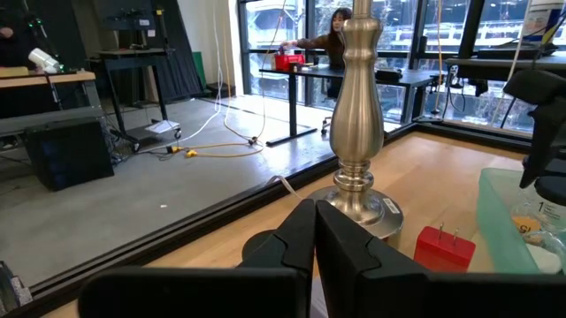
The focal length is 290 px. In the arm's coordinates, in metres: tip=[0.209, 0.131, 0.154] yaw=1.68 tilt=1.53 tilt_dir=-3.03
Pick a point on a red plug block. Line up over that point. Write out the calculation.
Red plug block: at (443, 251)
Going straight down, the gripper lands: below the picture
Gap right in the picture ≈ 0.137 m
Gap up in the picture ≈ 0.119 m
Picture right, in the arm's axes = (cos(yaw), sin(yaw)) = (cos(1.68), sin(1.68)) = (-0.109, 0.994)
Picture up, in the arm's axes = (-sin(yaw), cos(yaw)) = (-0.994, -0.109)
Move = gap right × picture right + gap up × picture up = 0.137 × (-0.109, 0.994) + 0.119 × (-0.994, -0.109) = (-0.133, 0.123) m
New position = tip + move = (0.209, 0.131) + (-0.133, 0.123) = (0.076, 0.254) m
Distance to move = √((-0.133)² + 0.123²) = 0.181 m
Lined up before the move (within 0.02 m)? 0.181 ≥ 0.02, so no
